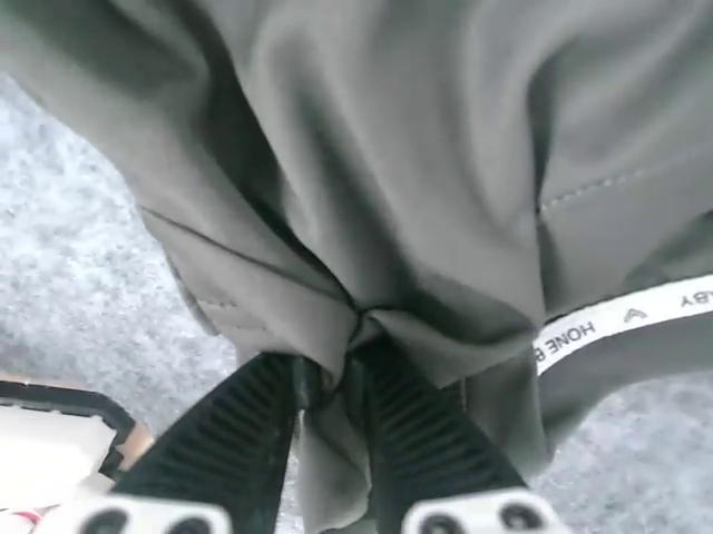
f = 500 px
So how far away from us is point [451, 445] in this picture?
Maybe 0.090 m.
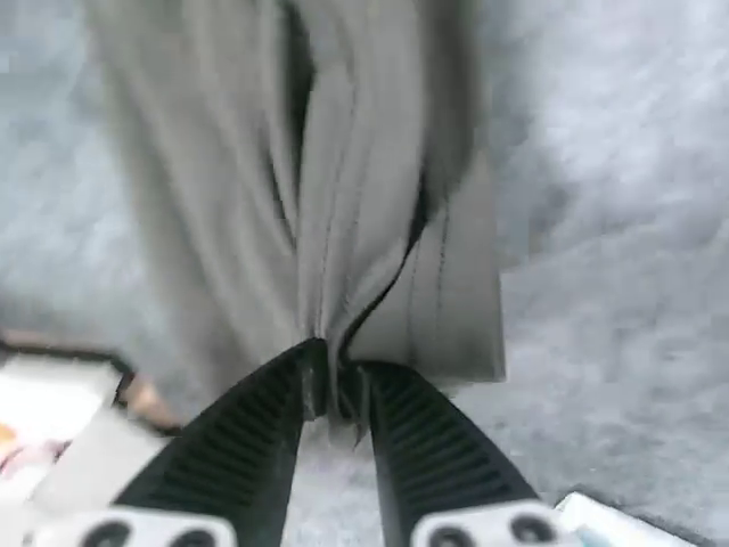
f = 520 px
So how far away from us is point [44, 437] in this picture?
Maybe 0.250 m.
